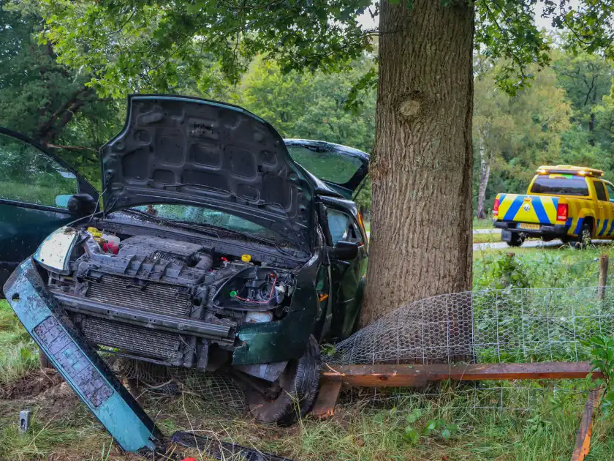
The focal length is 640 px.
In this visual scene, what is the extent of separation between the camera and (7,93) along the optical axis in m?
18.9

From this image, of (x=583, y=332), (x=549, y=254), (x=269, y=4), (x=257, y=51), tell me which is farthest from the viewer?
(x=549, y=254)

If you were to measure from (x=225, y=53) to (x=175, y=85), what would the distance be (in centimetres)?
79

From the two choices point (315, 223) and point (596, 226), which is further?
point (596, 226)

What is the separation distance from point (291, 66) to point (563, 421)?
15.6ft

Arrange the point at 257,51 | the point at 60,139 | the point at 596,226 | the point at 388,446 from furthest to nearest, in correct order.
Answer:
1. the point at 60,139
2. the point at 596,226
3. the point at 257,51
4. the point at 388,446

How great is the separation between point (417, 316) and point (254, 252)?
1.34m

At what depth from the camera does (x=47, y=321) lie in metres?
4.16

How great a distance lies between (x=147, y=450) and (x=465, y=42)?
12.0 feet

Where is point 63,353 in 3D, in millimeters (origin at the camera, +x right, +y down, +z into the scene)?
(-1515, 768, 3990)

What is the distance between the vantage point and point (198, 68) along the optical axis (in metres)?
7.59

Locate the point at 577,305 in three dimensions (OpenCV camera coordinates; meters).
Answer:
(1.97, 0.54, 4.70)

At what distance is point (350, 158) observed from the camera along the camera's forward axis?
733 cm

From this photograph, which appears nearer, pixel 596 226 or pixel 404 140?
pixel 404 140

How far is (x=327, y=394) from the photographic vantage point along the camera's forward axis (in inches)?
173

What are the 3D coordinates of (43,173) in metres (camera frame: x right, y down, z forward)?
(-2.42, -0.53, 5.89)

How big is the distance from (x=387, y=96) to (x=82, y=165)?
17183 millimetres

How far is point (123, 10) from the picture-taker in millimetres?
7496

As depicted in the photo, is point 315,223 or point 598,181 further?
point 598,181

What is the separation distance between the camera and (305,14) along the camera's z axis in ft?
20.2

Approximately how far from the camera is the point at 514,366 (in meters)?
4.03

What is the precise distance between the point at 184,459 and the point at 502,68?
6744mm

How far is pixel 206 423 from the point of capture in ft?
13.8
